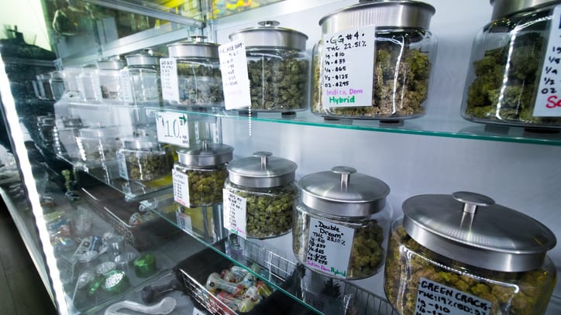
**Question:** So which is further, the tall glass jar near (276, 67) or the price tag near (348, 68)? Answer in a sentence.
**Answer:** Measured from the camera, the farther of the tall glass jar near (276, 67) and the price tag near (348, 68) is the tall glass jar.

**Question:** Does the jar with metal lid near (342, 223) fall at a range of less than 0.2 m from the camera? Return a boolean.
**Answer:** false

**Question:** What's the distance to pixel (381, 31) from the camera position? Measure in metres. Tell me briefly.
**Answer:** In camera coordinates, pixel (381, 31) has a depth of 0.367 m.

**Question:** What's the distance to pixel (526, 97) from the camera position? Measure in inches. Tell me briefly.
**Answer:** Measured from the camera, pixel (526, 97) is 11.8 in away.

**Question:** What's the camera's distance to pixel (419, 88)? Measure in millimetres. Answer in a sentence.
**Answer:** Seen from the camera, pixel (419, 88) lies at a depth of 378 mm.

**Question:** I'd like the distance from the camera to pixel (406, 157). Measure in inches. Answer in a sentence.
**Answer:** Seen from the camera, pixel (406, 157) lies at a depth of 20.2 in.

